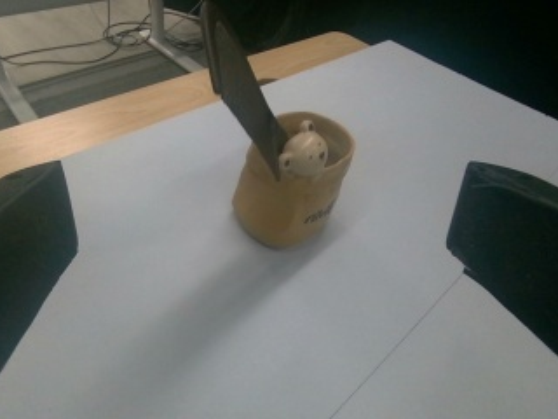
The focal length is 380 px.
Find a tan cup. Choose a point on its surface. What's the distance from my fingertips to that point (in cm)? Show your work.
Where the fingertips would meet: pixel (253, 193), depth: about 10.8 cm
Tan cup: pixel (285, 206), depth: about 26.5 cm
Ahead = object depth - fingertip depth = 26.5 - 10.8 = 15.7 cm
Right of the fingertips: about 2.9 cm
Down from the fingertips: about 0.3 cm
Total distance = sqrt(ahead^2 + right^2 + down^2) = sqrt(15.7^2 + 2.9^2 + 0.3^2) = 16.0 cm
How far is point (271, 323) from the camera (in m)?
0.26
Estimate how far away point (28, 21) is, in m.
1.88
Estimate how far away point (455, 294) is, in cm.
28.8
